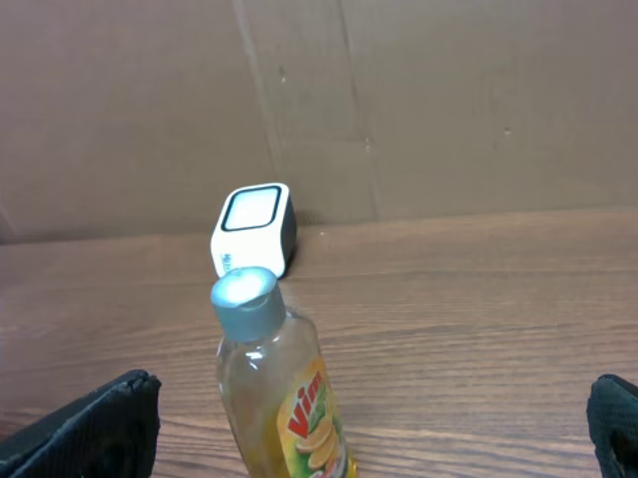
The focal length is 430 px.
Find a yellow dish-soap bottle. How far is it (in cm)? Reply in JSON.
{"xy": [273, 377], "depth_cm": 21.2}
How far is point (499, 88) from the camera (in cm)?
54.3
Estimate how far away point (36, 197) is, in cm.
79.6
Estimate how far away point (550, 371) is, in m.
0.337
